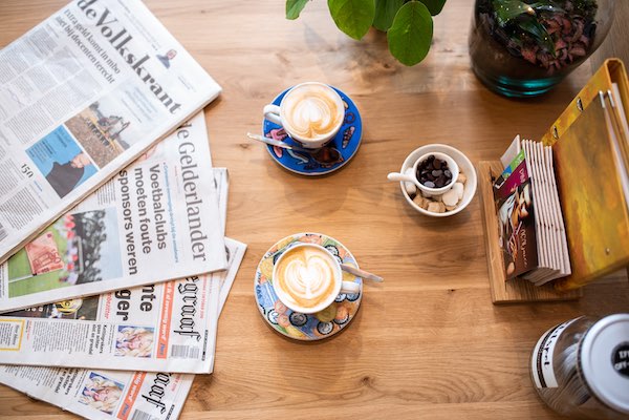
How long is the wooden card holder, measured along its longest visible side in centimetres? Roughly is fine. Spell it out.
Answer:
Twenty centimetres
Looking at the picture, what's the actual width of the small white bowl @ column 462, row 169 in centimetres? Roughly is fine. Spell it out.
Answer:
Ten centimetres
Looking at the bowl of chocolate and nuts @ column 437, row 180, how wide is it in centimetres? Roughly is fine. Spell it out.
Answer:
Ten centimetres
